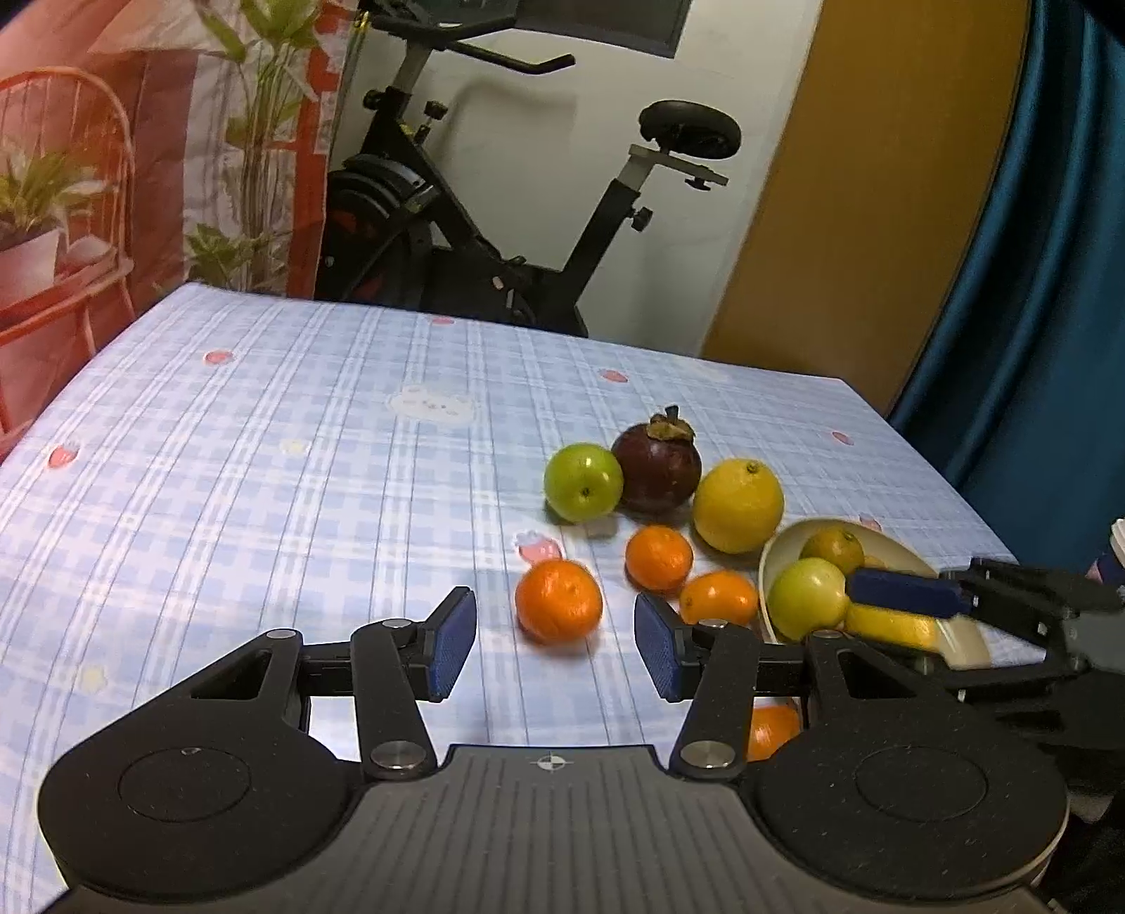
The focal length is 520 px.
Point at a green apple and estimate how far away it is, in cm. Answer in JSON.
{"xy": [807, 598], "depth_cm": 23.5}
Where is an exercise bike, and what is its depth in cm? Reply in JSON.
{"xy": [439, 202], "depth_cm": 98.4}
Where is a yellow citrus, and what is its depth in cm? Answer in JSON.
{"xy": [739, 505], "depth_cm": 27.1}
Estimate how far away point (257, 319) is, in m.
0.399
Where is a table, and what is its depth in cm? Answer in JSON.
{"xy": [247, 458], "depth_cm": 26.4}
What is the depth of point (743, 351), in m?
0.688
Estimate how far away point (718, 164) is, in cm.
107.1
